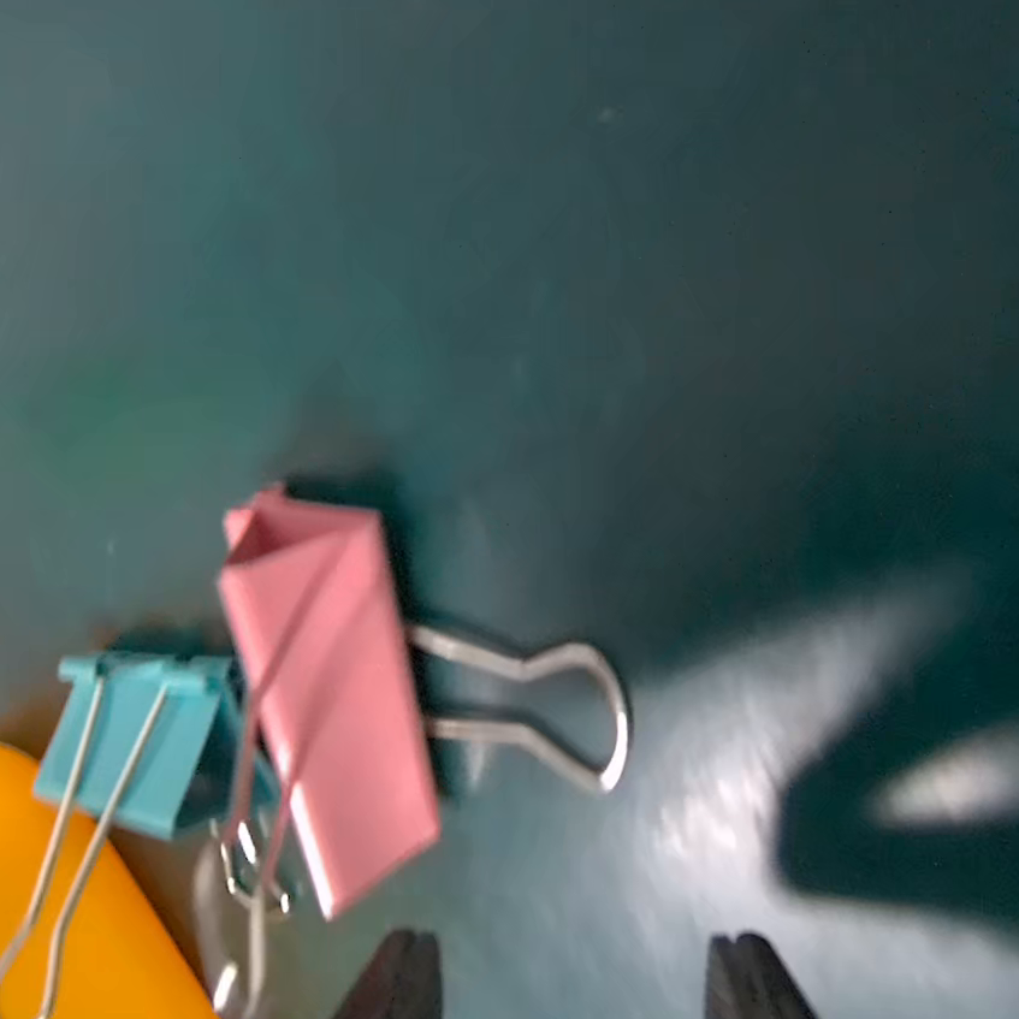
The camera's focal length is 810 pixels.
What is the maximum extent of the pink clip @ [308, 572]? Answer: 2.2 inches
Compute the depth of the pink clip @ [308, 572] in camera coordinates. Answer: 4.2 inches
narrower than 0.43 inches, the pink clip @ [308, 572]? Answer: no
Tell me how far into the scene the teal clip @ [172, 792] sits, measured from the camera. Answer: 5.5 inches
